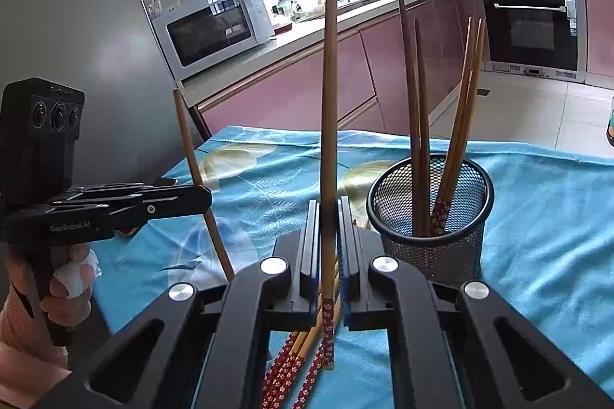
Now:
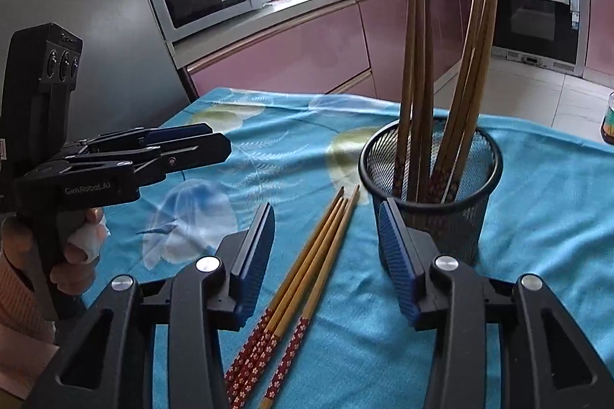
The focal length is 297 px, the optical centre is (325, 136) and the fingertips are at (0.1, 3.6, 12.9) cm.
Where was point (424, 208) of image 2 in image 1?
[426, 240]
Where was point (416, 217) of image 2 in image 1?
[418, 248]
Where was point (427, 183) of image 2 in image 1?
[428, 215]
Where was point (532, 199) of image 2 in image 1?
[531, 219]
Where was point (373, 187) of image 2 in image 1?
[378, 226]
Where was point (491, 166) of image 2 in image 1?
[483, 195]
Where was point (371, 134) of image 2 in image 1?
[378, 170]
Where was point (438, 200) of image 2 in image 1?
[440, 230]
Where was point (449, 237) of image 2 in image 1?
[449, 263]
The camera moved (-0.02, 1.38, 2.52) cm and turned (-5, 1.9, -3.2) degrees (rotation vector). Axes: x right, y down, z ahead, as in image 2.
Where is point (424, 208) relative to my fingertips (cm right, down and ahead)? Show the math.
In image 1: (426, 240)
Lens distortion: too large to triangulate
Depth by eye ≈ 14.2 cm
Right of the camera ≈ 5.1 cm
Down from the camera ≈ 3.7 cm
Offset = (right, down, depth) − fingertips = (5.1, 3.7, 14.2) − (0.1, 3.6, 12.9) = (5.0, 0.1, 1.3) cm
Is that point where the fingertips would close? maybe
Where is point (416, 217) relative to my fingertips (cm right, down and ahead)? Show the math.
In image 1: (418, 248)
Lens distortion: too large to triangulate
Depth by eye ≈ 14.9 cm
Right of the camera ≈ 4.9 cm
Down from the camera ≈ 4.3 cm
Offset = (right, down, depth) − fingertips = (4.9, 4.3, 14.9) − (0.1, 3.6, 12.9) = (4.8, 0.7, 2.0) cm
Is that point where the fingertips would close? no
